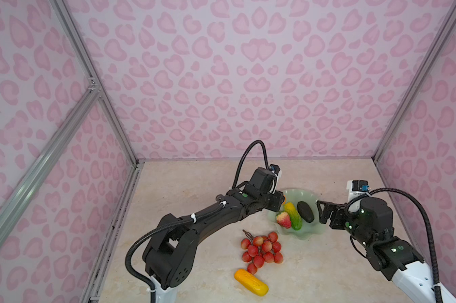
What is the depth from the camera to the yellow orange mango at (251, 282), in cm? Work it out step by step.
Physical span ≈ 12.4 cm
Edges: (235, 271), (267, 293)
Span in the image = √((267 - 235)² + (293 - 271)²) = 39 px
Focal length ≈ 250 px
Depth = focal length × physical span / span in the image = 250 × 12.4 / 39 = 79.5 cm
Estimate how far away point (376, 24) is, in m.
0.830
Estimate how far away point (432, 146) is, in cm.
93.2
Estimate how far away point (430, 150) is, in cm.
94.1
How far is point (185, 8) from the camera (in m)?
0.800
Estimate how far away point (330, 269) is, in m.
0.897
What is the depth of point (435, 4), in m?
0.783
